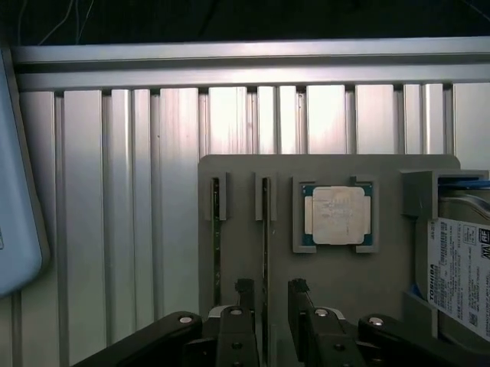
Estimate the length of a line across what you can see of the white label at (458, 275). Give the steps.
Physical size ~ 6.0 cm
Edges: (458, 221), (458, 320)
Size in pixels = 320 - 221 = 99 px
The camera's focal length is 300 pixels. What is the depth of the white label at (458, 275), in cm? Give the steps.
Distance = focal length * physical size / size in pixels = 300 * 6.0 / 99 = 18.2 cm
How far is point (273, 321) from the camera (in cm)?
23.3
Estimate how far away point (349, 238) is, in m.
0.221
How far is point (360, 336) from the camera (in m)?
0.103
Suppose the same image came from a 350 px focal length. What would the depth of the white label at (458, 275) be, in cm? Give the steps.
Distance = focal length * physical size / size in pixels = 350 * 6.0 / 99 = 21.2 cm
